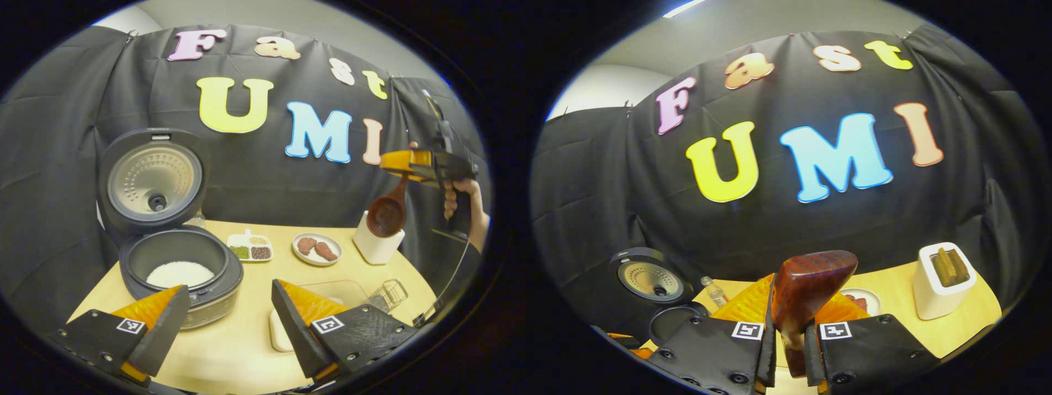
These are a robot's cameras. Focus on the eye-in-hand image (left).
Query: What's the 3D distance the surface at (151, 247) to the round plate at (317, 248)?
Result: Around 58.8 centimeters
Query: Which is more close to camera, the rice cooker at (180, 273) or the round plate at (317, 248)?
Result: The rice cooker
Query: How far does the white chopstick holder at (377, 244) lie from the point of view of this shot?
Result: Around 55.5 centimeters
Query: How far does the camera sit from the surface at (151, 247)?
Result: Around 34.0 centimeters
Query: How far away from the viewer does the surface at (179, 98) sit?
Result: Around 59.9 centimeters
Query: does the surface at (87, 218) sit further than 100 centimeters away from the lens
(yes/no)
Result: No
